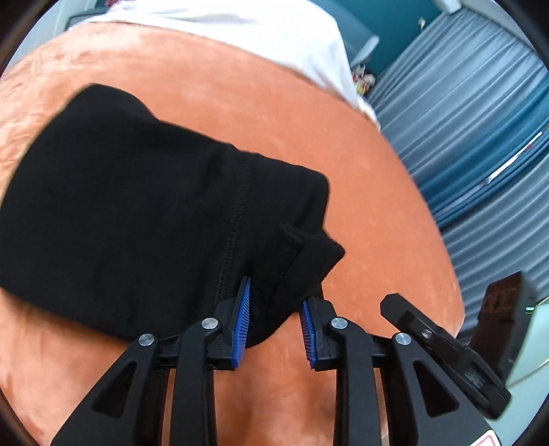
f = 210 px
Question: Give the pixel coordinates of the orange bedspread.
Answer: (292, 113)

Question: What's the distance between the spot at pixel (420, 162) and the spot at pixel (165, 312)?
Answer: About 203.1cm apart.

